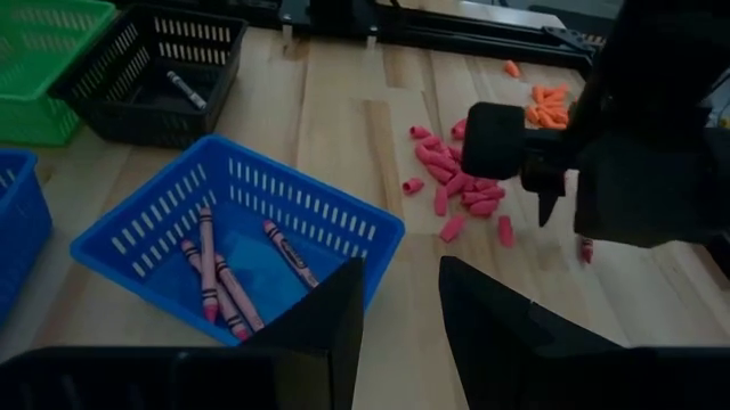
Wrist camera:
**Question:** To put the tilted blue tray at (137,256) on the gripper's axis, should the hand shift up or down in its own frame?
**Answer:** down

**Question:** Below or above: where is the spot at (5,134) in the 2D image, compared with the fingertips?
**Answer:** above

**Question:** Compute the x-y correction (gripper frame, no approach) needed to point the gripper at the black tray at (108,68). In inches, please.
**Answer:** 9.4 in to the left and 2.2 in up

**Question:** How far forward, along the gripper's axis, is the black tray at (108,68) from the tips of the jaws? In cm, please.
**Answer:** 24.6 cm

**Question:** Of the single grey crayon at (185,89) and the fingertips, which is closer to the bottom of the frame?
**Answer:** the fingertips

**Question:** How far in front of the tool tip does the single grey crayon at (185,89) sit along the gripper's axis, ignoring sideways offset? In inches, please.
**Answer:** 11.0 in

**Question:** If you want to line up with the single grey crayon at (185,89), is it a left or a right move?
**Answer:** left

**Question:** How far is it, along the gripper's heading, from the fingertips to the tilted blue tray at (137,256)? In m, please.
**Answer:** 0.106 m

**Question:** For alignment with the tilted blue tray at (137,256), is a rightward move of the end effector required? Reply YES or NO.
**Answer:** NO

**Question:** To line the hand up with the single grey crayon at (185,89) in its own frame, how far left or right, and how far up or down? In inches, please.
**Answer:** 7.5 in to the left and 1.5 in up

